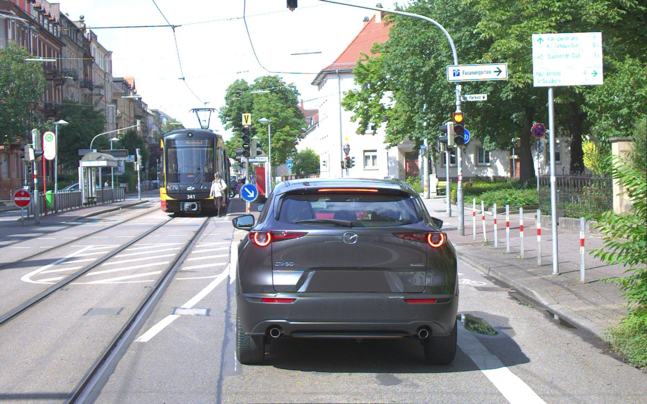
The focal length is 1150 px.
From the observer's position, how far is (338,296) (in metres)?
8.75

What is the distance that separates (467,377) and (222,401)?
6.89ft

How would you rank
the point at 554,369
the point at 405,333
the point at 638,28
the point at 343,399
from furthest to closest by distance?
the point at 638,28
the point at 554,369
the point at 405,333
the point at 343,399

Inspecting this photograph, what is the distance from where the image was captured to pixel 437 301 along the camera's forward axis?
877 cm

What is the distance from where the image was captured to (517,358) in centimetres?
1022

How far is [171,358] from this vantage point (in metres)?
9.73

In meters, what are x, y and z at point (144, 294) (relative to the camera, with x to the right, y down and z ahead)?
(-2.30, 1.25, 15.05)

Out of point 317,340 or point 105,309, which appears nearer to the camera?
point 317,340

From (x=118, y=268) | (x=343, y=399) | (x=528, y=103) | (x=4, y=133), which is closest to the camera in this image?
(x=343, y=399)

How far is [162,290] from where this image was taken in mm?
15554

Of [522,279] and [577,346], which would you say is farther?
[522,279]

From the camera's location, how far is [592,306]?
1399cm

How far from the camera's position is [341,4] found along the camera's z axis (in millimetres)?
28641

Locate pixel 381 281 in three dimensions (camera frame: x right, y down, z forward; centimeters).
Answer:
(46, 63, 881)

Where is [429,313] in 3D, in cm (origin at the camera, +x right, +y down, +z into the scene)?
(82, 87, 876)

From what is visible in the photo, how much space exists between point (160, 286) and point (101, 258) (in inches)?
252

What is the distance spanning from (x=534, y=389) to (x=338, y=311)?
157 cm

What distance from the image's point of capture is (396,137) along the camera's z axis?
7816 cm

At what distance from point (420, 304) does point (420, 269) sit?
0.27 metres

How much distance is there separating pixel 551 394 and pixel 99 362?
369 cm

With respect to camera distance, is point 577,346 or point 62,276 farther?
point 62,276

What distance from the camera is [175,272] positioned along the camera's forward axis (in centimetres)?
1857

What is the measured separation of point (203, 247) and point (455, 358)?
16.3m
